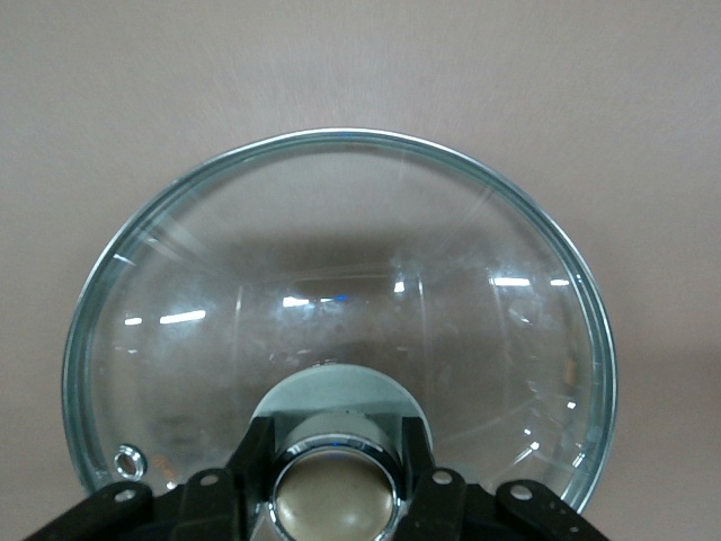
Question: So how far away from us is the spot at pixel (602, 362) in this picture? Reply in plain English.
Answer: I'd estimate 192 mm.

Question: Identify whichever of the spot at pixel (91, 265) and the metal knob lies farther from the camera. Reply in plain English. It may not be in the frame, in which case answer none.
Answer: The spot at pixel (91, 265), by depth.

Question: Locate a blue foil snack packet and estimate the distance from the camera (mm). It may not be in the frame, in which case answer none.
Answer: none

